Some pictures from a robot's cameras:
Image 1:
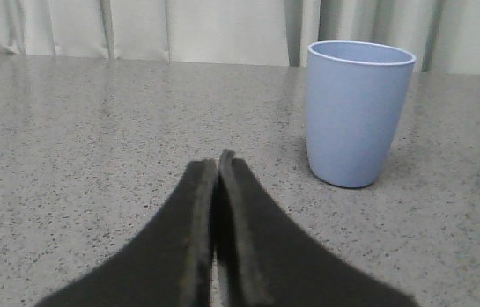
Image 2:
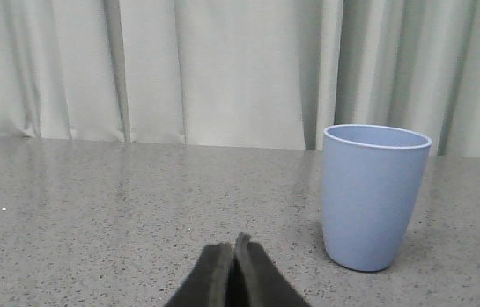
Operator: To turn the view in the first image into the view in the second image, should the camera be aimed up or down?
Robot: up
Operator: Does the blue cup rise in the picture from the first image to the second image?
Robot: no
